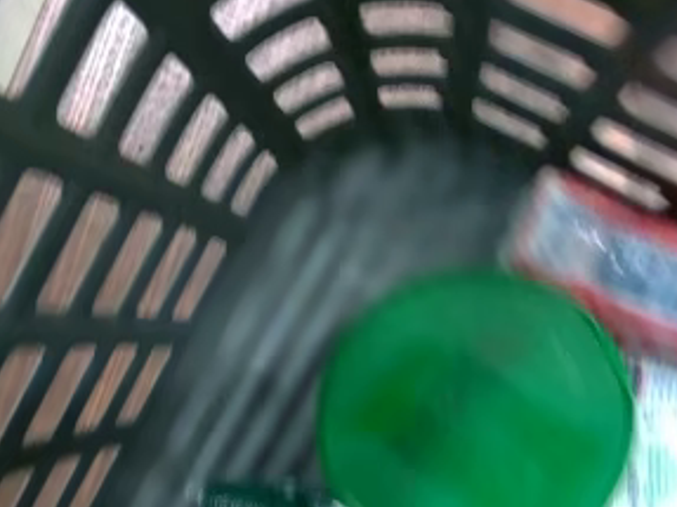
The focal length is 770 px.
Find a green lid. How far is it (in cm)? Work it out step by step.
Pixel: (472, 390)
Edge pixels: (324, 380), (624, 466)
Size in the image = √((624 - 324)² + (466 - 380)²) = 312 px
Actual size ≈ 6.2 cm
Depth = focal length · actual size / size in the image = 770 · 6.2 / 312 = 15.3 cm
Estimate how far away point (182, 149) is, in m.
0.171
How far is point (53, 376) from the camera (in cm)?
17.3
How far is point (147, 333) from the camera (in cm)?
20.8
